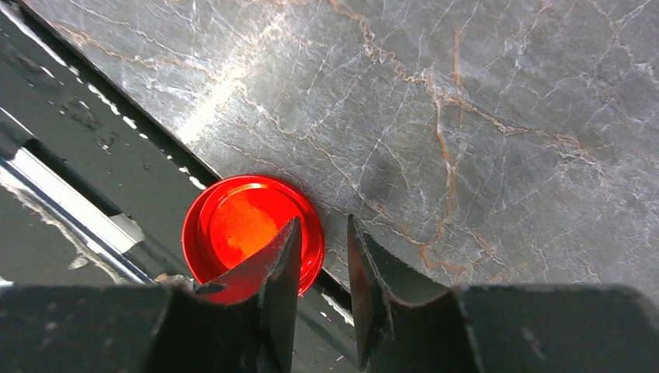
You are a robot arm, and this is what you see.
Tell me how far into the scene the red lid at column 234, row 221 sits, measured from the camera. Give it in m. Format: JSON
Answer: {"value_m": 0.161}
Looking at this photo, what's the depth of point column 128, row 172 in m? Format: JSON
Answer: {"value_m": 0.161}
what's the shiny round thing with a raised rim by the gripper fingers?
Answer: It's a shallow round dish or lid with a raised rim.
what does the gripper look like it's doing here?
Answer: Picking up or placing a round dish or lid
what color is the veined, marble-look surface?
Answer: Gray with white and brownish-orange veins
